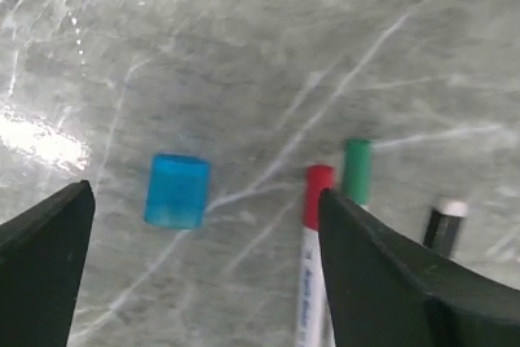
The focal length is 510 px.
### I'm wondering whether the small blue pen cap at [176, 190] is less wide than 10 millimeters.
No.

### Guess how far the small blue pen cap at [176, 190] is from the lens.
About 228 millimeters.

